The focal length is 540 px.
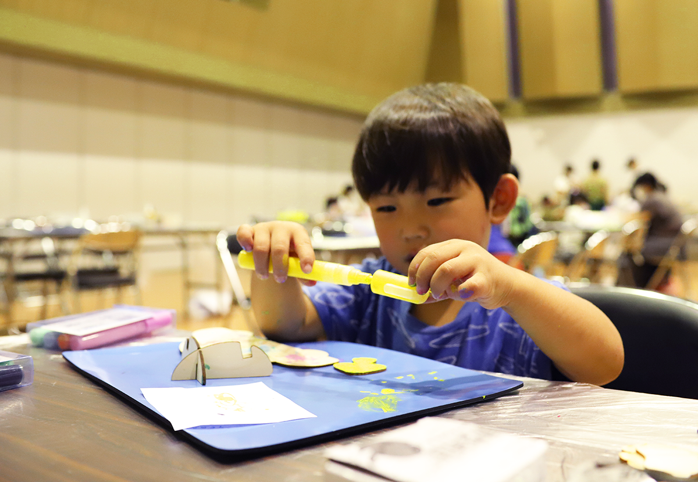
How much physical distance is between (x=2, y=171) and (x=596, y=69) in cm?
806

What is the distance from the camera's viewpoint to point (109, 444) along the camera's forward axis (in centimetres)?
41

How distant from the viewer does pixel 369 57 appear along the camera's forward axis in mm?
8195

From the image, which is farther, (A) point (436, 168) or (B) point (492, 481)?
(A) point (436, 168)

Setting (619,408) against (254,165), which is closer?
(619,408)

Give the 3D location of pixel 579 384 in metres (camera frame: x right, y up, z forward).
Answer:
(0.25, -0.15, 0.57)

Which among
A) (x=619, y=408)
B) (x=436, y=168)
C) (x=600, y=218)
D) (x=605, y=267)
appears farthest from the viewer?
(x=605, y=267)

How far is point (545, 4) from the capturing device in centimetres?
816

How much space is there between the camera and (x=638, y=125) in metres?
8.42

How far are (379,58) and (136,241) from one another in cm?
571

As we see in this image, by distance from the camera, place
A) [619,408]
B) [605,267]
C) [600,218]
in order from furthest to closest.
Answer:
[605,267]
[600,218]
[619,408]

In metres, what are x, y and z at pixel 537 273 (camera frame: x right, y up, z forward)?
(1.20, -0.21, 3.42)

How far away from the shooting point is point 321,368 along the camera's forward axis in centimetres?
63

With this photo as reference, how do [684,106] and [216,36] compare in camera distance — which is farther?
[684,106]

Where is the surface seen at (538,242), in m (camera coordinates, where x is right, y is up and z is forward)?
(1.21, -0.01, 3.40)

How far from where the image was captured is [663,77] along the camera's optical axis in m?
7.84

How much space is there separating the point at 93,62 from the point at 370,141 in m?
5.72

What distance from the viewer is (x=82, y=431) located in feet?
1.43

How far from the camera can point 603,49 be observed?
825 centimetres

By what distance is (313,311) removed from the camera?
0.93 meters

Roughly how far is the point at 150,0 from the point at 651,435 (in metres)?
6.44

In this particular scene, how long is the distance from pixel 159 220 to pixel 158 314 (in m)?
4.22

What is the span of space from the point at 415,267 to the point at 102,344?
0.50 metres
